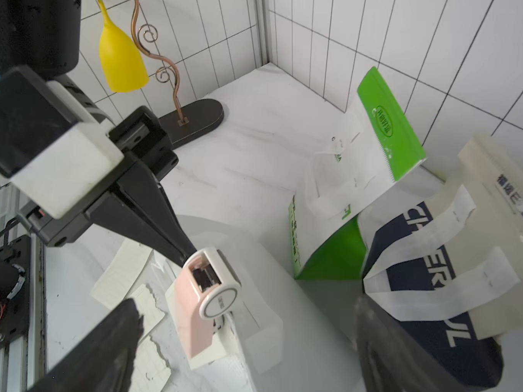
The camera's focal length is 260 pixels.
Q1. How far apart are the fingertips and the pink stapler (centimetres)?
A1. 5.3

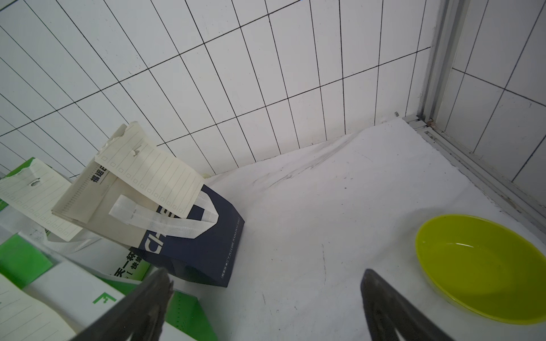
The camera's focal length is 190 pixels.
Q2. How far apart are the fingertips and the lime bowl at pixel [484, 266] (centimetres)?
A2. 31.9

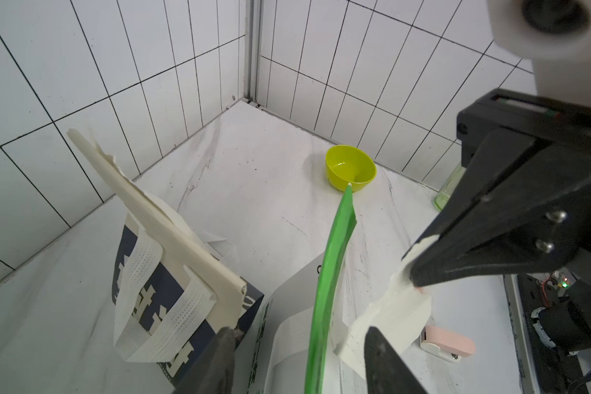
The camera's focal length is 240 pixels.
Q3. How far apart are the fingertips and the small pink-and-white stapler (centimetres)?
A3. 36.0

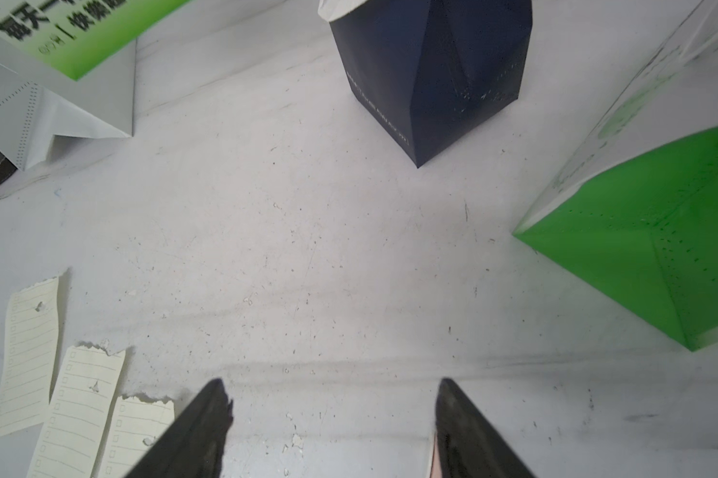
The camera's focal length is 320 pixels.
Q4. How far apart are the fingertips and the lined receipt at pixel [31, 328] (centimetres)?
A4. 38.8

